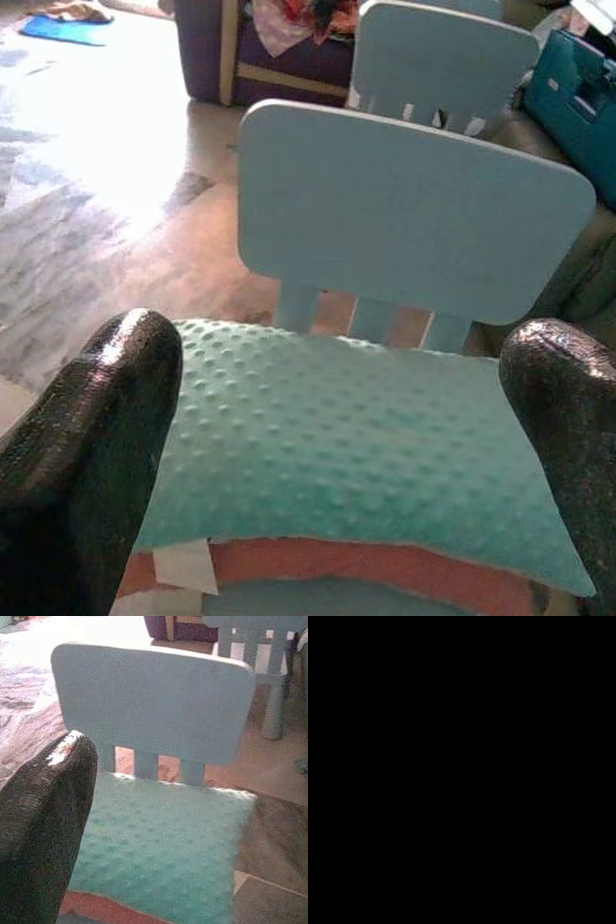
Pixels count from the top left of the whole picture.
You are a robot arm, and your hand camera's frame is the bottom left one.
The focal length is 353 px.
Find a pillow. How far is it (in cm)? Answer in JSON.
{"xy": [159, 852], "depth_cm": 48.6}
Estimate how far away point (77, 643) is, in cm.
61.7
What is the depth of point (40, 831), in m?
0.065
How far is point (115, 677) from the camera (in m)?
0.618
